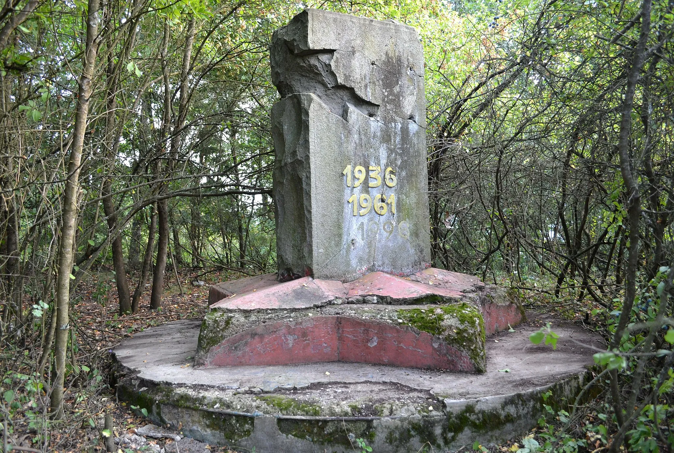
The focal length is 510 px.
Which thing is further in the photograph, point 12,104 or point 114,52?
point 114,52

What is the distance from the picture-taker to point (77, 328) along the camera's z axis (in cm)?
341

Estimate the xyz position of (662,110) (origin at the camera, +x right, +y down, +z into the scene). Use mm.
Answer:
(1844, -660, 2875)

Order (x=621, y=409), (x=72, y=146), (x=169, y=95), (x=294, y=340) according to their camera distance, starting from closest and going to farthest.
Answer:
(x=621, y=409)
(x=72, y=146)
(x=294, y=340)
(x=169, y=95)

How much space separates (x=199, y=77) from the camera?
595cm

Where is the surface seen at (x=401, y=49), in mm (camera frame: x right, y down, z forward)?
(536, -1472, 4227)

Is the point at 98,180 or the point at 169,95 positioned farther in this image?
the point at 169,95

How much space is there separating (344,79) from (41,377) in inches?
111

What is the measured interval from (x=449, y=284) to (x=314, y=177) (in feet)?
4.44

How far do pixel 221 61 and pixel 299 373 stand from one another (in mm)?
4612

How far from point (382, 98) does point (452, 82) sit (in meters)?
4.66

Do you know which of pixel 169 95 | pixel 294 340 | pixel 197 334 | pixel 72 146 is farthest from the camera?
pixel 169 95

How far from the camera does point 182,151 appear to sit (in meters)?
6.57

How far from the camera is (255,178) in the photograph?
7.09m

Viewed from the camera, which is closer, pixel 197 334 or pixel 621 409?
pixel 621 409

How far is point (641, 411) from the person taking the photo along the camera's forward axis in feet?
6.70

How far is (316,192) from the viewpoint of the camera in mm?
3754

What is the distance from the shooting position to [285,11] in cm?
715

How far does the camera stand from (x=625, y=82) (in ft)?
10.4

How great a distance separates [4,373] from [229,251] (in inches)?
263

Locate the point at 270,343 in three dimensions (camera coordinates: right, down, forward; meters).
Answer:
(-0.44, 0.78, 3.38)

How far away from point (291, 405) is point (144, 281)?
4204 mm

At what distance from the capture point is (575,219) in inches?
207
